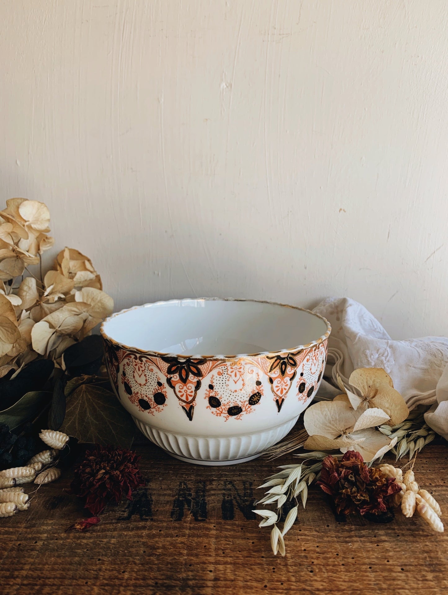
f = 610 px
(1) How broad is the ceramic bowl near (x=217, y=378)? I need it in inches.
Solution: 6.0 in
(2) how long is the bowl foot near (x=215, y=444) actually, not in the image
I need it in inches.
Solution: 4.1 in
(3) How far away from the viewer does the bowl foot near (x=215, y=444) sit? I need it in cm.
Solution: 43.7 cm
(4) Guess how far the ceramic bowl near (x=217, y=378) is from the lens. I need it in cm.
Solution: 40.9 cm
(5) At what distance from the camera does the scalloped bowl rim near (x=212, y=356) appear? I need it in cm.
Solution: 40.6 cm
